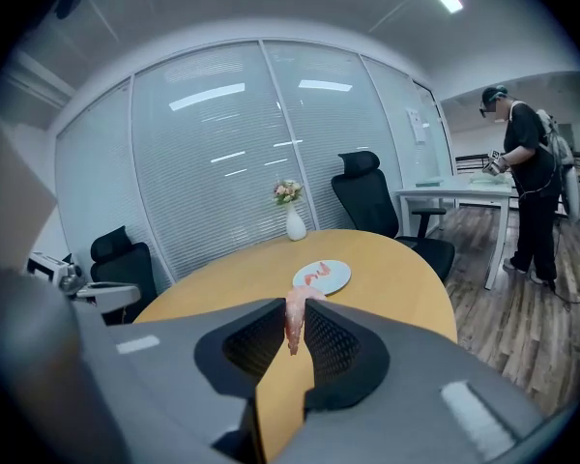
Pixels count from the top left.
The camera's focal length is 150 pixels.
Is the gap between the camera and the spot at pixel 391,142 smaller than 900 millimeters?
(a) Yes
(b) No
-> (b) No
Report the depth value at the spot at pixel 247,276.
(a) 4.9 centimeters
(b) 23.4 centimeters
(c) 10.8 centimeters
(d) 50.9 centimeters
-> (d) 50.9 centimeters
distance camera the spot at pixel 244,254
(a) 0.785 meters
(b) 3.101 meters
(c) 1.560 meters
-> (a) 0.785 meters
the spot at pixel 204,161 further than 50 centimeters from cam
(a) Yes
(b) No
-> (a) Yes
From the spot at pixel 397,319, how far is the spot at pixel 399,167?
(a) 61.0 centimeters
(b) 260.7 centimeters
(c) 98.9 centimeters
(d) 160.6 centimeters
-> (d) 160.6 centimeters
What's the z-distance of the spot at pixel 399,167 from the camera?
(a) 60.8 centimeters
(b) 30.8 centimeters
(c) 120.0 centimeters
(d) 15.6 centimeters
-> (c) 120.0 centimeters
